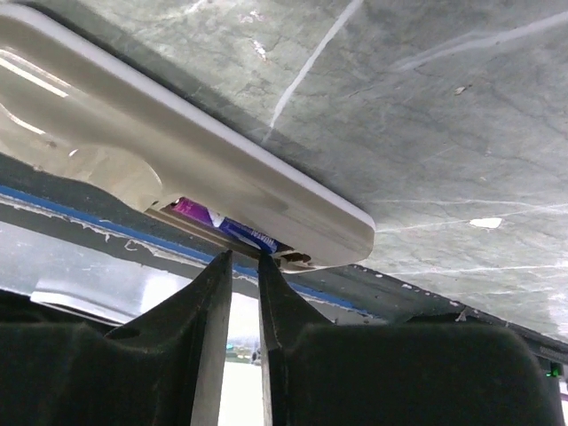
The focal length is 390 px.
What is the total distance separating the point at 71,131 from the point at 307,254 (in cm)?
8.4

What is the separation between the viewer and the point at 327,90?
0.094 metres

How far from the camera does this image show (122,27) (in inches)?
3.34

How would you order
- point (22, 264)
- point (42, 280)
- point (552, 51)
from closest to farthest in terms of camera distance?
point (552, 51) → point (22, 264) → point (42, 280)

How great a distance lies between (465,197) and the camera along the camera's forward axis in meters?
0.128

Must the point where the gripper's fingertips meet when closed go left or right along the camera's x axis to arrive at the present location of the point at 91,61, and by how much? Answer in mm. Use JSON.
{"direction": "left", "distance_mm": 29}

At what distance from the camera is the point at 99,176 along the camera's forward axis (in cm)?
10.3

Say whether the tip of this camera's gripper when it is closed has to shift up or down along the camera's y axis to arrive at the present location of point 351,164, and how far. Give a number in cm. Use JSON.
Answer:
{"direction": "up", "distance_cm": 3.3}

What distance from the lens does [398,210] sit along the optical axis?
5.63 inches

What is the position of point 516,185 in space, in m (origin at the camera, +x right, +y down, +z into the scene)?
(0.068, -0.008, 0.117)

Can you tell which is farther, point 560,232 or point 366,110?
point 560,232

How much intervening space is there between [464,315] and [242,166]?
199 mm

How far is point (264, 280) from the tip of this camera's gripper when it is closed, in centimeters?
3.9

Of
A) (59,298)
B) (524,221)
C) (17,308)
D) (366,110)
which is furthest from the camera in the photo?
(17,308)

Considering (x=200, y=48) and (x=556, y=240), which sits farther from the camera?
(x=556, y=240)

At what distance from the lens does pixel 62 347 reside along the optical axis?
0.031 metres

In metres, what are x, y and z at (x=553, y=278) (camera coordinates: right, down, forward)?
(0.119, 0.029, 0.177)

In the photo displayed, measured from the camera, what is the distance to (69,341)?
0.032 metres

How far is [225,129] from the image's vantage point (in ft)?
0.351

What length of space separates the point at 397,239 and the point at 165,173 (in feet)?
0.341

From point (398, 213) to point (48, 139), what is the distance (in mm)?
115

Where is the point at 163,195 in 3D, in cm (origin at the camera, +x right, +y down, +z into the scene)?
(-3.5, -0.5, 11.0)

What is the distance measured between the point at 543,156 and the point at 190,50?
0.094 metres

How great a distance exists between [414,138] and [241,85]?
0.048 meters

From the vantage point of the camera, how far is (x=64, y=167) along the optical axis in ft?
0.322

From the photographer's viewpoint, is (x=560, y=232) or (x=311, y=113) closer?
(x=311, y=113)

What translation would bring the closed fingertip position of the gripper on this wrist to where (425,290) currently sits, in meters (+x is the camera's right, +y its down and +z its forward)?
(0.095, 0.026, 0.073)
